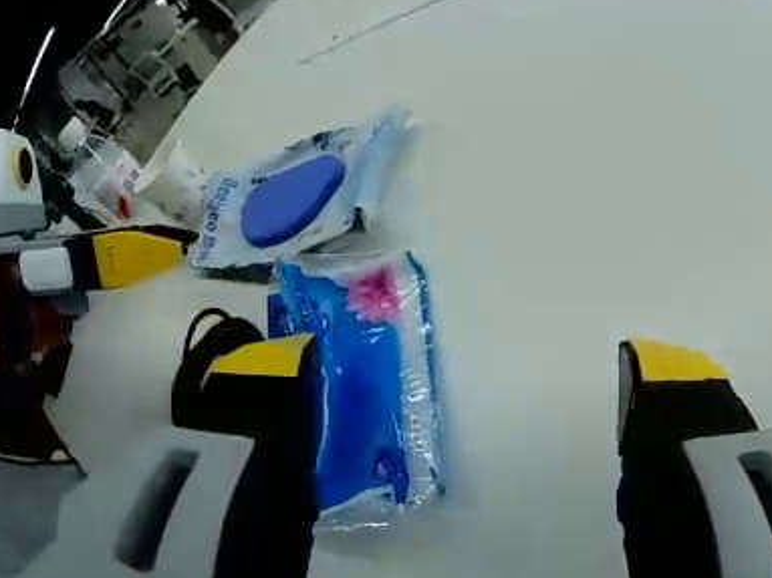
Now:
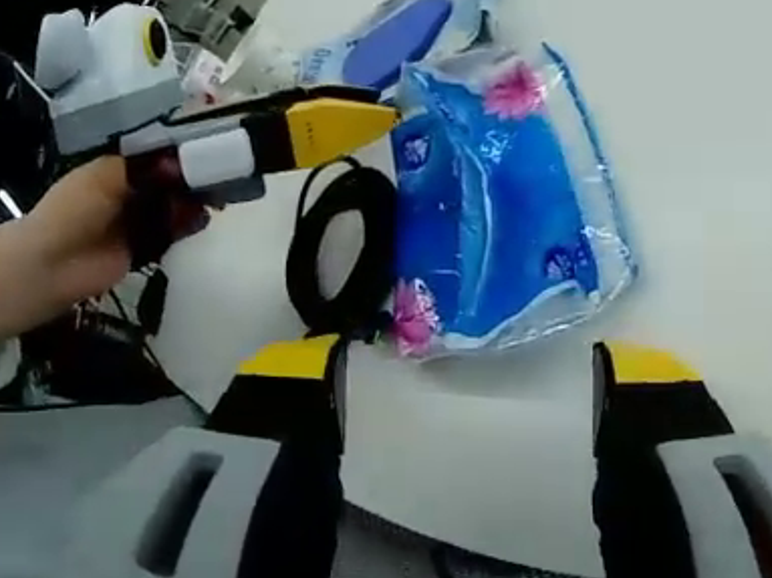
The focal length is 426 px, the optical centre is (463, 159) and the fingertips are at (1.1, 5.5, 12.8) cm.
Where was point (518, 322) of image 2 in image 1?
[344, 510]
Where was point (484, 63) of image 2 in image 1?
[351, 263]
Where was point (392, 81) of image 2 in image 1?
[276, 242]
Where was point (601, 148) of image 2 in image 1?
[438, 362]
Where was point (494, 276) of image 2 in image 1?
[329, 466]
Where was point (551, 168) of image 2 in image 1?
[395, 374]
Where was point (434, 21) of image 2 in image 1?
[325, 186]
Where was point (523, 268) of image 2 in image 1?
[357, 461]
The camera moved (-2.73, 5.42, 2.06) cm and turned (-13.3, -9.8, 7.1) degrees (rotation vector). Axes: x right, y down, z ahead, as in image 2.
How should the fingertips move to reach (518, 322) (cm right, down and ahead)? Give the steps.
In image 1: (344, 510)
Lens distortion: too large to triangulate
Depth by eye: about 13.2 cm
Right of the camera: about 1.8 cm
Down from the camera: about 5.4 cm
Offset = (right, down, depth) - fingertips = (1.8, 5.4, 13.2) - (1.1, 5.5, 12.8) = (0.7, -0.1, 0.4) cm
Between the fingers? yes
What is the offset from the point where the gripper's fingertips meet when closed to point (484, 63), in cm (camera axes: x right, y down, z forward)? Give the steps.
In image 1: (351, 263)
Lens distortion: small
With the camera's turn undone = (351, 263) rotated by (13.3, 9.8, -7.1) degrees = (435, 169)
Disparity in y = 169 - 63 = 106 px
Pixels from centre = 169 - 159 = 10 px
Depth = (focal length * move down - pixels from centre * move ahead) / disparity = (426 * 5.42 - 10 * 2.06) / 106 = (2308.92 - 20.6) / 106 = 2288.32 / 106 = 21.6 cm
Right of the camera = (x - centre x) * depth / focal length = (484 - 463) * 21.6 / 426 = 1.1 cm
Down from the camera = (y - centre y) * depth / focal length = (63 - 159) * 21.6 / 426 = -4.9 cm
Offset = (right, down, depth) - fingertips = (1.1, -4.9, 21.6) - (1.1, 5.5, 12.8) = (0.0, -10.4, 8.8) cm
Between the fingers? no
